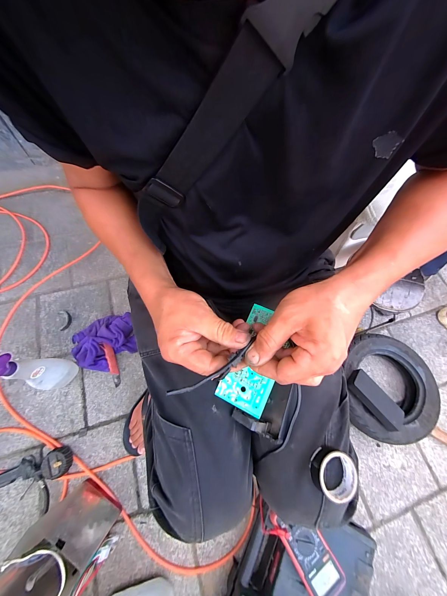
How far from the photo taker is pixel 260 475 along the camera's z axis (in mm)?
292

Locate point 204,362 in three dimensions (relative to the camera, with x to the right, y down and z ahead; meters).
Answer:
(-0.021, 0.073, 0.243)

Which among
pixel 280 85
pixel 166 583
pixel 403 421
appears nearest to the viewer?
pixel 280 85

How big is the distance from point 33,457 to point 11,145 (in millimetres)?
1155

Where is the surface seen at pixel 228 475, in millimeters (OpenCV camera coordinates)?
(7, 220, 266)

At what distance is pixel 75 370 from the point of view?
69.2 cm

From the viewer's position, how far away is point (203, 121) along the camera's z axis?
0.154m

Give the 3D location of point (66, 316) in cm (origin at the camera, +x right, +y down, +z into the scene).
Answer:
(-56.1, 6.7, 76.7)

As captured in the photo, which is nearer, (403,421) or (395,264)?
(395,264)

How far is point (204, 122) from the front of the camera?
0.155m

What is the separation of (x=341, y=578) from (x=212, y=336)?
2.200ft

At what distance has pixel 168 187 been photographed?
0.215 m

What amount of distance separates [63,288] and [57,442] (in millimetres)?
506

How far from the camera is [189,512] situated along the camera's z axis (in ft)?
0.803

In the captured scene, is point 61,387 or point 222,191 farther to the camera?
point 61,387

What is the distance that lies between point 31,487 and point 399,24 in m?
1.006

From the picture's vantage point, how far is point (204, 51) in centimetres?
12.7

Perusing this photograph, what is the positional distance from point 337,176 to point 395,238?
0.318ft

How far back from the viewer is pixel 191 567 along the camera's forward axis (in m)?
0.549

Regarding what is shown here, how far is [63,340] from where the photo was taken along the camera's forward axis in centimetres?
73.5

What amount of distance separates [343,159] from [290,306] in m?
0.139

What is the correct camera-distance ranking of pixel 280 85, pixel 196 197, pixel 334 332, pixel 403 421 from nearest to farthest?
pixel 280 85
pixel 334 332
pixel 196 197
pixel 403 421

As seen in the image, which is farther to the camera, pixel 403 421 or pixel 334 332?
pixel 403 421
